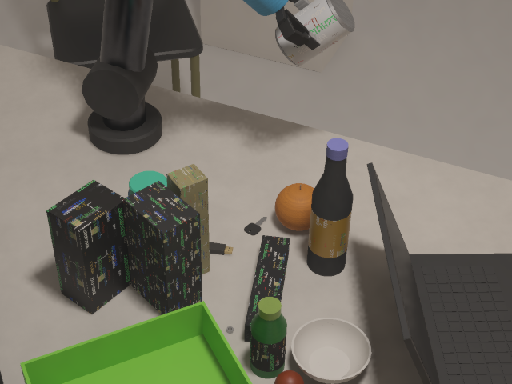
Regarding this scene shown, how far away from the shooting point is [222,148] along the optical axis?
1.581 meters

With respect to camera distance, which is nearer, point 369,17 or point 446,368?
point 446,368

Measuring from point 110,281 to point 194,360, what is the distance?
0.577 feet

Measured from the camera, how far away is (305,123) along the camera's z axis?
3106mm

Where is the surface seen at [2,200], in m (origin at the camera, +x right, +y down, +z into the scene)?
(-0.424, 0.014, 1.461)

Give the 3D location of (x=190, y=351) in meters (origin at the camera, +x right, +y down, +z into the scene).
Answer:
(-0.092, 0.223, 1.219)

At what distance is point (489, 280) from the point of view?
52.03 inches

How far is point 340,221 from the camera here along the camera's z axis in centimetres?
126.8

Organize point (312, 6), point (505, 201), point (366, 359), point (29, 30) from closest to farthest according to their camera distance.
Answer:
point (366, 359)
point (312, 6)
point (505, 201)
point (29, 30)

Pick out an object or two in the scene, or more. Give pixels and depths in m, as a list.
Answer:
- bottle [268, 339]: 1.137 m
- box [268, 275]: 1.289 m

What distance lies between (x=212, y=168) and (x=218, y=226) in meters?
0.151

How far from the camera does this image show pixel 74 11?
9.052ft

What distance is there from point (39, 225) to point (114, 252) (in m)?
0.226

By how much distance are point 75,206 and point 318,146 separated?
1.780 ft

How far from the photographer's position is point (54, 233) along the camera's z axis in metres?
1.215

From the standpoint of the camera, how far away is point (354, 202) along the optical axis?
1475 mm

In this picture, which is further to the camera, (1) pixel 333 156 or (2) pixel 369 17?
(2) pixel 369 17

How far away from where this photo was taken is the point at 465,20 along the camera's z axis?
145.59 inches
